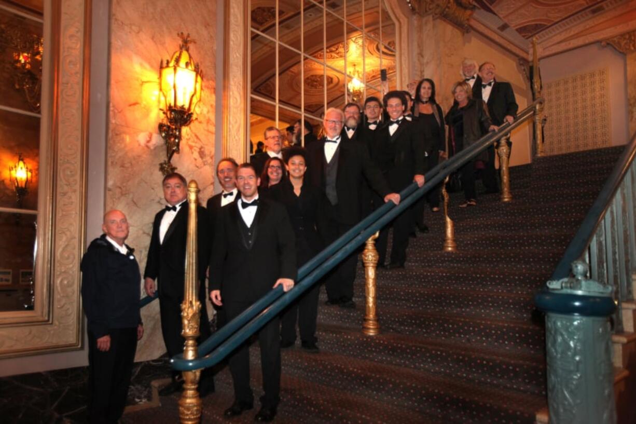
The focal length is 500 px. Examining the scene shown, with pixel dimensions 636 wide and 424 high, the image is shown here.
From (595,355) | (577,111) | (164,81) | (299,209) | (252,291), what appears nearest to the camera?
(595,355)

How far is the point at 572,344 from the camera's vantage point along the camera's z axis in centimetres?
163

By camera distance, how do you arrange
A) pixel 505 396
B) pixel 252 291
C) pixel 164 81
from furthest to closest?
pixel 164 81 → pixel 252 291 → pixel 505 396

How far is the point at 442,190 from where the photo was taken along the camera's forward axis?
449 cm

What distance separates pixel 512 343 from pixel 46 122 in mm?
3685

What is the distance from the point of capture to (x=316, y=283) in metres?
3.51

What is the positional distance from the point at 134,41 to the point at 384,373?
11.7ft

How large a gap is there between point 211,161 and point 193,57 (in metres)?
1.03

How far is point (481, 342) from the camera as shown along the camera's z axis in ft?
9.81

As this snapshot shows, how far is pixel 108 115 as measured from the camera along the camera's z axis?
13.9 feet

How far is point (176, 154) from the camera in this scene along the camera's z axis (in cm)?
471

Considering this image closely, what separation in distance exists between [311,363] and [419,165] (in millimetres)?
2059

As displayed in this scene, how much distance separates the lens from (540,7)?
9.60 meters

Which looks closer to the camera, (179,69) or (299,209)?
(299,209)

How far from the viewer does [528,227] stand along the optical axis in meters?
4.18

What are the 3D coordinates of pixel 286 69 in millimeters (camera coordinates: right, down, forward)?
(-380, -1721, 6043)

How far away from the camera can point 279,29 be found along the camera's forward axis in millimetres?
6094

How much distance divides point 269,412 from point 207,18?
3.98 metres

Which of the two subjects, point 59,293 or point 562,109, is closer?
point 59,293

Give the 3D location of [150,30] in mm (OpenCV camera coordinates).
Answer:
(-1544, -1666, 4594)

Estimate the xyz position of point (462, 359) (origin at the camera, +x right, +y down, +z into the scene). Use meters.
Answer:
(0.81, 0.82, 2.79)

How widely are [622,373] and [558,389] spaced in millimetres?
859

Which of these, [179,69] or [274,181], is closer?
[274,181]
